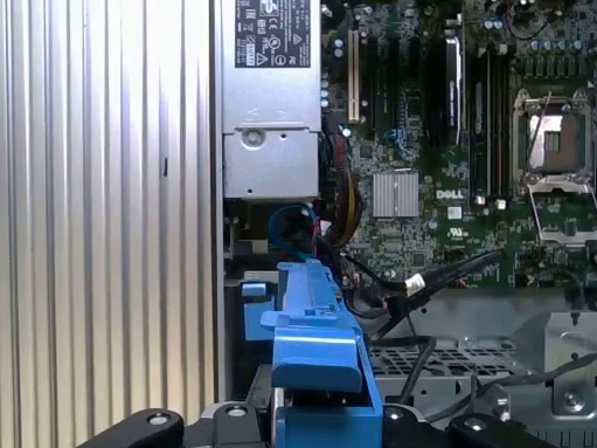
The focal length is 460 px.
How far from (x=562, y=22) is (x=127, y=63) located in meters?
0.429

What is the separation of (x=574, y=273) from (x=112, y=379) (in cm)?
47.8

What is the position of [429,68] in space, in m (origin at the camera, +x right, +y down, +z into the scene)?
(0.124, -0.147, 0.451)

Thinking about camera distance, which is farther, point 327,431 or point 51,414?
point 51,414

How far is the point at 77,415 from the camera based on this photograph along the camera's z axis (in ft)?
1.513

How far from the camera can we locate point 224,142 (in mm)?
306

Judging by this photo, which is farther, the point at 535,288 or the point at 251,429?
the point at 535,288

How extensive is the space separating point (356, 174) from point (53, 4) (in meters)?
0.356

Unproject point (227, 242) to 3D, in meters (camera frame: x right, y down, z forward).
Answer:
(-0.051, 0.013, 0.327)

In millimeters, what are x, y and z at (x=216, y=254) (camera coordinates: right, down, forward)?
(-54, 20, 301)

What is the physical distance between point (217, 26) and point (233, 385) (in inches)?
10.92

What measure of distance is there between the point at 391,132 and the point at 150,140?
243mm

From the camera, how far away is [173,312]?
0.469 metres

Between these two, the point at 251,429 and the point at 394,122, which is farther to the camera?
the point at 394,122

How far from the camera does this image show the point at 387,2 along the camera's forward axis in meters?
0.454

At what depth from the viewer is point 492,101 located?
451 millimetres

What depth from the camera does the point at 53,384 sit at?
46.1 centimetres

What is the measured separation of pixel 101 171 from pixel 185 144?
91 millimetres

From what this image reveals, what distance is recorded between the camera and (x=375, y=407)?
10.4 centimetres

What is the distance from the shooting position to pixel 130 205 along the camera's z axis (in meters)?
0.469

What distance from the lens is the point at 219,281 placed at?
303mm
